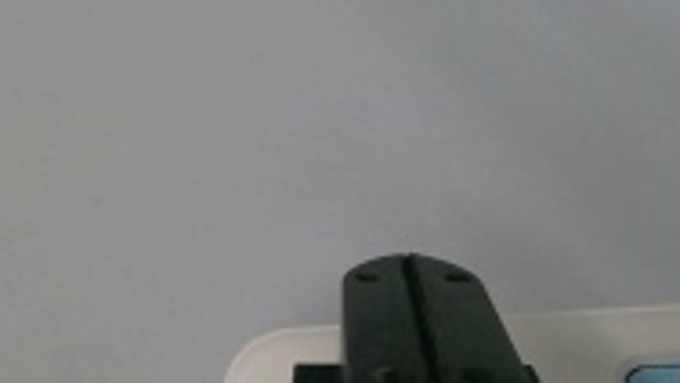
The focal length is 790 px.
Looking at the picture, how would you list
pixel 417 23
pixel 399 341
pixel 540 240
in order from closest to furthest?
pixel 399 341 < pixel 540 240 < pixel 417 23

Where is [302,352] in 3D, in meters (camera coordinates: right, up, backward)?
(-0.006, -0.026, -0.127)

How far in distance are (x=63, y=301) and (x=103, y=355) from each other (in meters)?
0.02

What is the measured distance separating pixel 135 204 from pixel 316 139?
0.04 meters

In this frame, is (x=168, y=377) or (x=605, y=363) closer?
(x=605, y=363)

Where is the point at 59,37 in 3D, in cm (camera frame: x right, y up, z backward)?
(-6.8, 3.7, -19.1)

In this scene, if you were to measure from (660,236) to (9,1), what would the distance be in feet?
0.53

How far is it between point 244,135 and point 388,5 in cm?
4.4

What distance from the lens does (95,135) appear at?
180mm

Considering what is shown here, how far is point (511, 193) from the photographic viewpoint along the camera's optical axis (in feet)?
0.53

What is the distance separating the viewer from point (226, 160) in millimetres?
173

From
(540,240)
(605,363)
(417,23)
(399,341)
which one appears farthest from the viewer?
(417,23)

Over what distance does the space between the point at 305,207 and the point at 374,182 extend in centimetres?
1.5

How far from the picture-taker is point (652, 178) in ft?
0.52

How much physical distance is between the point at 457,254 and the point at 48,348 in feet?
0.29

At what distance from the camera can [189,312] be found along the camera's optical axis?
0.16m

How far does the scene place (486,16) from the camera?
6.93 inches

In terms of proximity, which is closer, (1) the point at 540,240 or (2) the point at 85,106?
(1) the point at 540,240

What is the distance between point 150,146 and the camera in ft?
0.58

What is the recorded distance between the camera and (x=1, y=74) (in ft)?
0.62

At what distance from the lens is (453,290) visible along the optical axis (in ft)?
0.31

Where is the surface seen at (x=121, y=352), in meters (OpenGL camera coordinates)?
(-0.046, -0.034, -0.162)

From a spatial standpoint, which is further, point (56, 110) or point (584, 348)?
point (56, 110)
